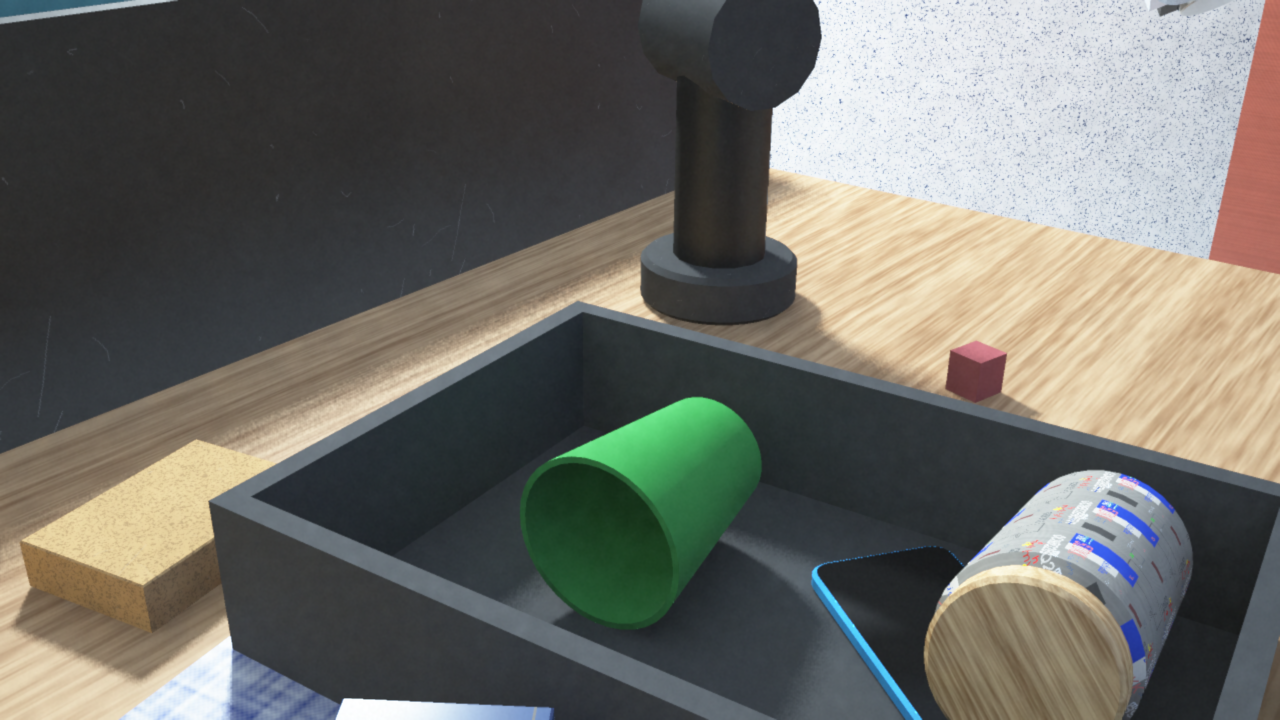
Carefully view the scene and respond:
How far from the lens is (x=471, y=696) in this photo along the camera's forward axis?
0.45 m

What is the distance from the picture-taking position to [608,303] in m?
0.89

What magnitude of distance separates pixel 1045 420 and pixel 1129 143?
2.41 meters

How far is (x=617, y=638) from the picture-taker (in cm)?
53.3

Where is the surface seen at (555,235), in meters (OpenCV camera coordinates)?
(-0.081, -0.119, 1.162)

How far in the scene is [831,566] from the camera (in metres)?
0.57

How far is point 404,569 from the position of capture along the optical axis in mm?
455

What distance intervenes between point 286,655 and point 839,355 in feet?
1.42

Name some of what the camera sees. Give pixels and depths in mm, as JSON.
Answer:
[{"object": "jar", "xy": [1062, 606], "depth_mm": 400}, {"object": "cup", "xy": [616, 529], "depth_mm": 582}]

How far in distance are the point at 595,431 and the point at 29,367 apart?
14.63 inches

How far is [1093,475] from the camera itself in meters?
0.52

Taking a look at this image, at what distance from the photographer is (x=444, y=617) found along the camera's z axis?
439mm

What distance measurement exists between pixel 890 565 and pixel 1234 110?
2733mm

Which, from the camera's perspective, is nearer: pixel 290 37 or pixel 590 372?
pixel 590 372

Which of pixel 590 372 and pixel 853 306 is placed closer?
pixel 590 372

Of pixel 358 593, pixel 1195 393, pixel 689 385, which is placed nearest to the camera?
pixel 358 593

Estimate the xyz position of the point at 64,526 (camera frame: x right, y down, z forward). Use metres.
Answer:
(-0.269, 0.078, 0.569)

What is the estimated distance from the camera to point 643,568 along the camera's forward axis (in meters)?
0.57
